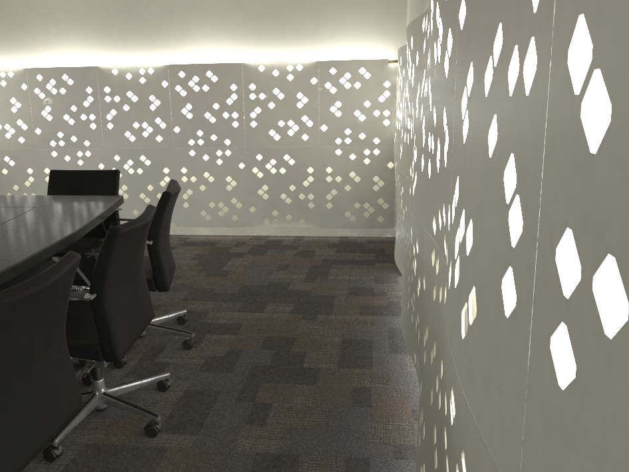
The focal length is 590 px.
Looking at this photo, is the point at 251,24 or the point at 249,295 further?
the point at 251,24

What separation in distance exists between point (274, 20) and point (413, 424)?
3506 mm

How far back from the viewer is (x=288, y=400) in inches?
89.3

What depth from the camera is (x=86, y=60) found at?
15.9 feet

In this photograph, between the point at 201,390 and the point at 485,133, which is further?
the point at 201,390

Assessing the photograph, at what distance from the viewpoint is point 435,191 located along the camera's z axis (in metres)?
1.50

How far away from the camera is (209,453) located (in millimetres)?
1936

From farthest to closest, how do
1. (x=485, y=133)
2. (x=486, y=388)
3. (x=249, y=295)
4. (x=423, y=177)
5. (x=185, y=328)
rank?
(x=249, y=295) > (x=185, y=328) > (x=423, y=177) > (x=485, y=133) > (x=486, y=388)

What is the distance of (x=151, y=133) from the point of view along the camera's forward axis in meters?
4.76

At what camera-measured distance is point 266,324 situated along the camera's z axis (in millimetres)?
3046

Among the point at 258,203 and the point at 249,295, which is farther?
the point at 258,203

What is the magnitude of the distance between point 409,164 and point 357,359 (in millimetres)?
924

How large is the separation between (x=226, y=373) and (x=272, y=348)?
317mm

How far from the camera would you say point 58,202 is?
9.42ft

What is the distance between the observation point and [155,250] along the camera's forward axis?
2.55 m

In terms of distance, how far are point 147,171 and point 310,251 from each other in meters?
1.53

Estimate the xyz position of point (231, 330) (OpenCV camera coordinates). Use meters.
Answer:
(-0.42, 0.47, 2.97)

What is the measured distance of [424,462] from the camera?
1.46 meters

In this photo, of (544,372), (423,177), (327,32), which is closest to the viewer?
(544,372)

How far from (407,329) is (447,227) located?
1.32m

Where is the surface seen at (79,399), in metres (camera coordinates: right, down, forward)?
(-0.64, 0.45, 1.60)

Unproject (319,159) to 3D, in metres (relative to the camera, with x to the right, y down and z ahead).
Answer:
(0.04, -0.60, 4.68)

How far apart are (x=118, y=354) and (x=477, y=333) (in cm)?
147
